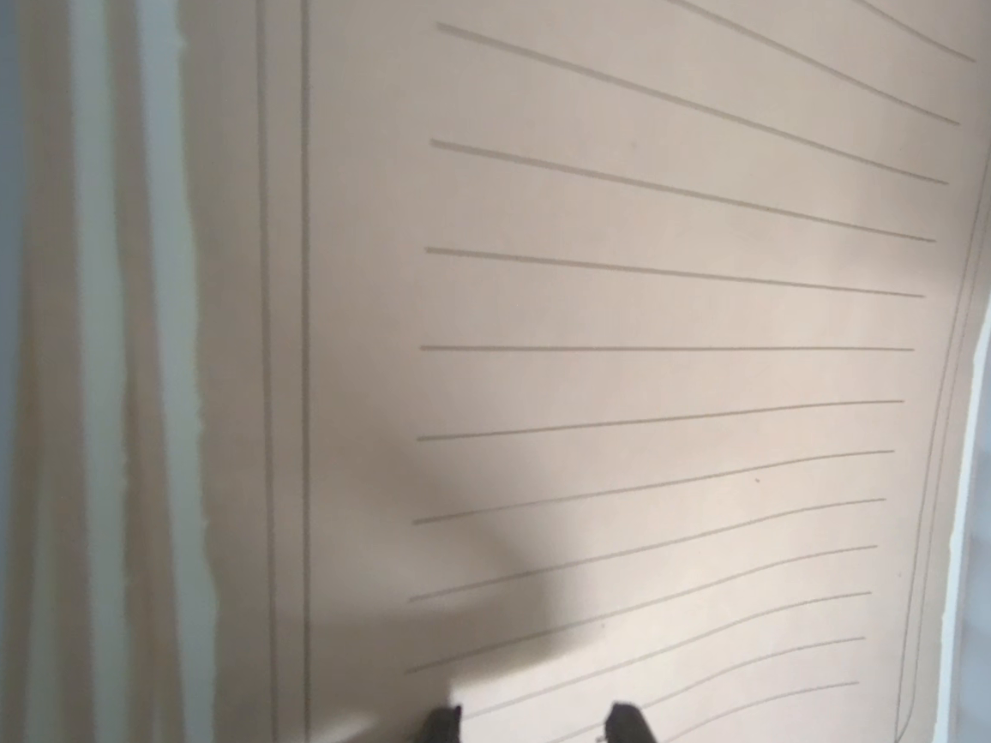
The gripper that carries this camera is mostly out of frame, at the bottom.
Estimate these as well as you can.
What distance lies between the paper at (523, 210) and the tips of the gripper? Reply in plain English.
Straight-line range from the fingertips to the paper at (523, 210): 7.8 centimeters.
